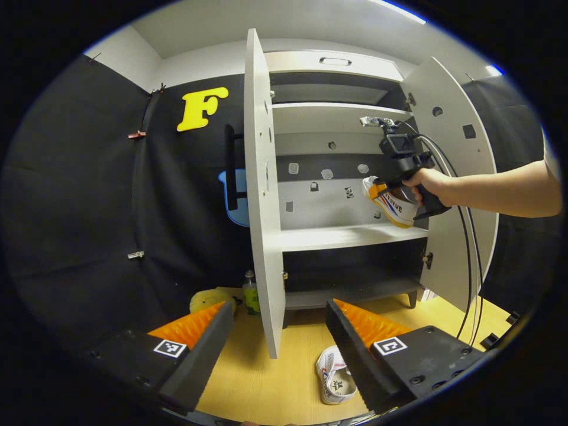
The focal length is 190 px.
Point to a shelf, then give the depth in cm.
[337, 238], 52.8 cm

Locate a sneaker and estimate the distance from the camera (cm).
[396, 207], 42.4 cm

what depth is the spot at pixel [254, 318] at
~55.1 cm

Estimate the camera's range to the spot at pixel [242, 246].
~85.6 cm

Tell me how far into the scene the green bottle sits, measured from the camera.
~59.1 cm

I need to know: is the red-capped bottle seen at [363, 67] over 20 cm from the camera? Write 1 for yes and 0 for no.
red-capped bottle not found

